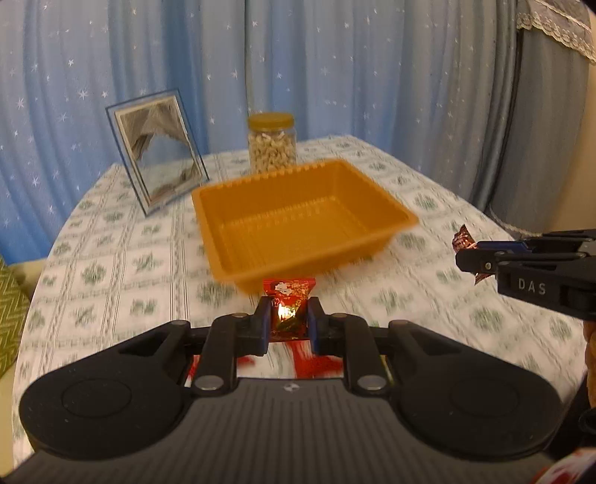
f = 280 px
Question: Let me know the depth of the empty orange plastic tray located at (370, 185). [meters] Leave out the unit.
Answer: 0.42

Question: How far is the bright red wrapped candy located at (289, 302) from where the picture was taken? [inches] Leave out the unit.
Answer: 6

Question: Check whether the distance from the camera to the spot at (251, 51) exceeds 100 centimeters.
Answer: No.

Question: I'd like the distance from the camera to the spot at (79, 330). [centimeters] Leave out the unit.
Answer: 27

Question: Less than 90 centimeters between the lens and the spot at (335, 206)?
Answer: Yes.

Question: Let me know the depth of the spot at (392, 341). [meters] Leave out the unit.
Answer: 0.09

